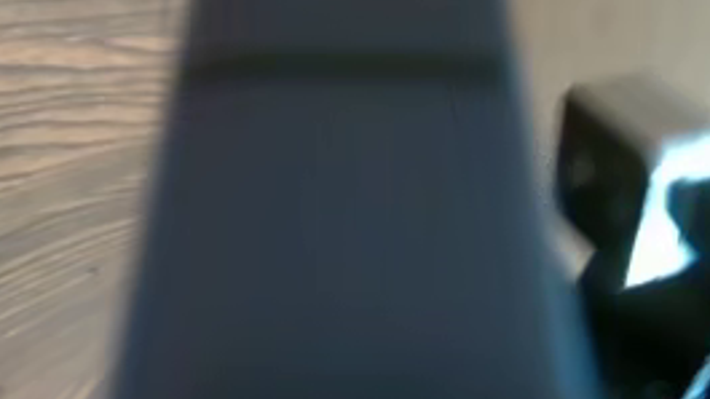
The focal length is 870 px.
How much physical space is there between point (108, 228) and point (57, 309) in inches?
2.15

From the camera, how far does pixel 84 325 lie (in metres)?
0.405

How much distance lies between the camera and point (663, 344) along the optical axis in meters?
0.246

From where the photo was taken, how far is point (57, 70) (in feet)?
1.132

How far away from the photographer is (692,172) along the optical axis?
0.220 meters

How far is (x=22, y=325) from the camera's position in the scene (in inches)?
13.70

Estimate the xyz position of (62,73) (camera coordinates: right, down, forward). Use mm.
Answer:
(-119, -51, 350)

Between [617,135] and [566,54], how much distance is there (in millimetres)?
839

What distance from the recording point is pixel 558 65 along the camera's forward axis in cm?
103.5

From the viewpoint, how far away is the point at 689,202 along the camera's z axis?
0.733 ft

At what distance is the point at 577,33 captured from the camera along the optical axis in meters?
1.026

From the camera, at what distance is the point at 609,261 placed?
0.773 ft

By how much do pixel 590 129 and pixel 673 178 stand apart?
24mm

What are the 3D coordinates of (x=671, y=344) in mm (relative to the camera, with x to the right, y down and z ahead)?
(86, 40, 245)

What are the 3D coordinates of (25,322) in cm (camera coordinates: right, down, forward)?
(-13.8, 5.1, 35.0)
